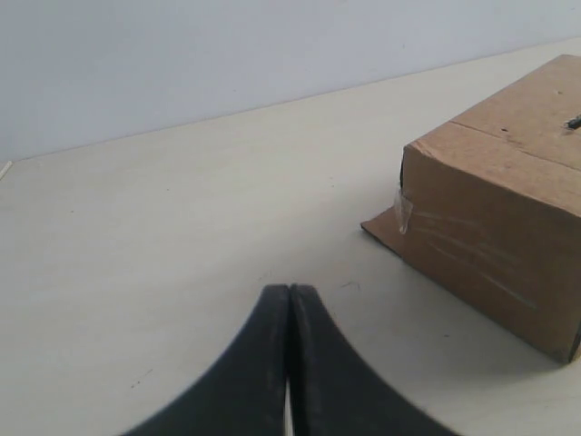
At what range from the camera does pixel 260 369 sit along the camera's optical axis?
77 millimetres

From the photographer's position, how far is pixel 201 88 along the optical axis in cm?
64.4

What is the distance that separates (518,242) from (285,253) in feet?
0.65

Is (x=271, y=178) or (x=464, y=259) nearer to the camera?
(x=464, y=259)

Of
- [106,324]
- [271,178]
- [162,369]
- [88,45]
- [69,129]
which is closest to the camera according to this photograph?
[162,369]

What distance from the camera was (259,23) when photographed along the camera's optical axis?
0.60m

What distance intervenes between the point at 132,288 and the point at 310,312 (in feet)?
1.11

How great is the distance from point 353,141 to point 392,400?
1.587ft

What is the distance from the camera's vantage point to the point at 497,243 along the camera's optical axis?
0.27 m

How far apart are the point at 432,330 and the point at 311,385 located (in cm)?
26.1

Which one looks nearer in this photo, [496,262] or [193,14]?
[496,262]

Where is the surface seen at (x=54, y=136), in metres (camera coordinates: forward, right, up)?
(0.661, -0.344, 0.090)

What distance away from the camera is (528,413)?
0.25 meters

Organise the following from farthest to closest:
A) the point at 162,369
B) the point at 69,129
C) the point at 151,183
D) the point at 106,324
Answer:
the point at 69,129, the point at 151,183, the point at 106,324, the point at 162,369

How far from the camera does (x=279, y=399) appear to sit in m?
0.07

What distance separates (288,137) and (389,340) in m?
0.33

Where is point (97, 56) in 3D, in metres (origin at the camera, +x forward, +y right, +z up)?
(0.599, -0.254, 0.187)

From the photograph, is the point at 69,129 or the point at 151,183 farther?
the point at 69,129

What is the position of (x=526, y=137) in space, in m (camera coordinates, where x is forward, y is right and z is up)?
(0.288, 0.152, 0.039)

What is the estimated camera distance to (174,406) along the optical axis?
6.5 cm

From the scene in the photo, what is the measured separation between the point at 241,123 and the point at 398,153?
0.24 meters

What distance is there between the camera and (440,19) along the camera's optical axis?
0.63 m

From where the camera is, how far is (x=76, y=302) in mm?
398
